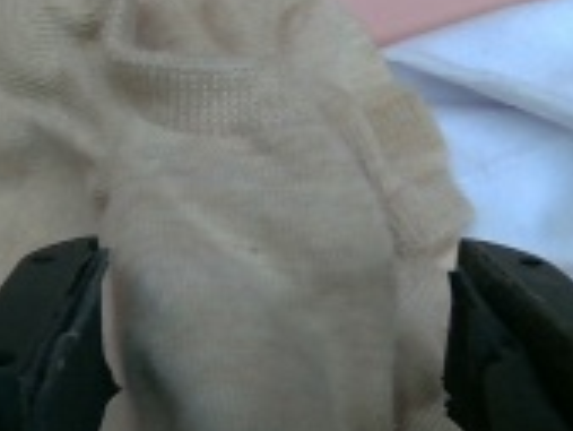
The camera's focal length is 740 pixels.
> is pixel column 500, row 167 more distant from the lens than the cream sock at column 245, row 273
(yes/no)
Yes
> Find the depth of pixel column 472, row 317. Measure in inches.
About 3.7 in
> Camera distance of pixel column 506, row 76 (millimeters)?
About 154 mm
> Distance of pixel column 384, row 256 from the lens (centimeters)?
About 9.8 cm
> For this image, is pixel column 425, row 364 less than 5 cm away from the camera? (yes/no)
No
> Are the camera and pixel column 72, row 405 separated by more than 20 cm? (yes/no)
No
